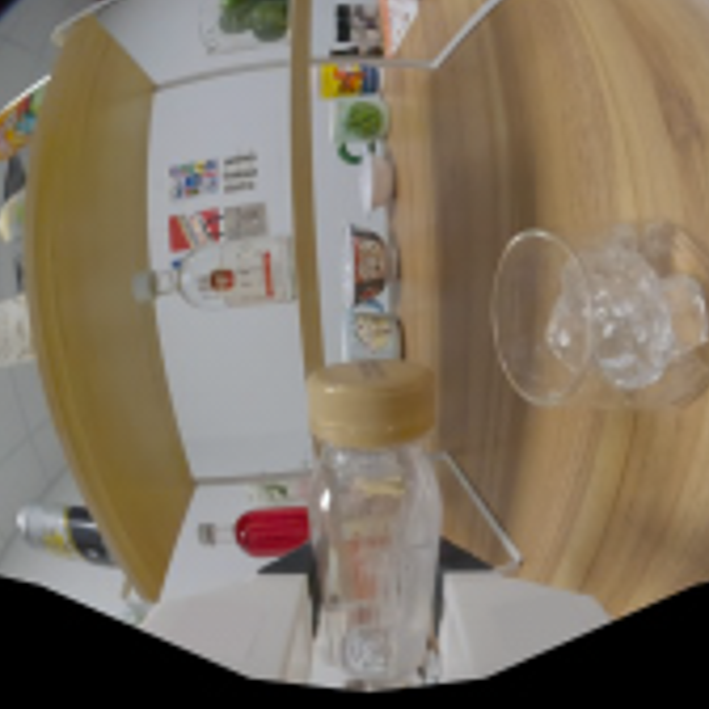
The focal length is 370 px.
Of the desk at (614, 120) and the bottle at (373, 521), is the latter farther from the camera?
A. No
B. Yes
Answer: A
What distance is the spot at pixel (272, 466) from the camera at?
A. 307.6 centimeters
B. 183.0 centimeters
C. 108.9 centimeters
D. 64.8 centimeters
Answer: B
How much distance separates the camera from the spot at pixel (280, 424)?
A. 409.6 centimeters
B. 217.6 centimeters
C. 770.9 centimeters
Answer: B
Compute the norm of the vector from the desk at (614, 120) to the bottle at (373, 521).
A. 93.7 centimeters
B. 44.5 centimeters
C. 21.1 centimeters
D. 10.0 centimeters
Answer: C
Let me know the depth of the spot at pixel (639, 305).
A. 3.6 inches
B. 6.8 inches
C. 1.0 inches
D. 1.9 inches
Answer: A
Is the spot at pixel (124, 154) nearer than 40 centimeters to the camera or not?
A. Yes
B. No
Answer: A
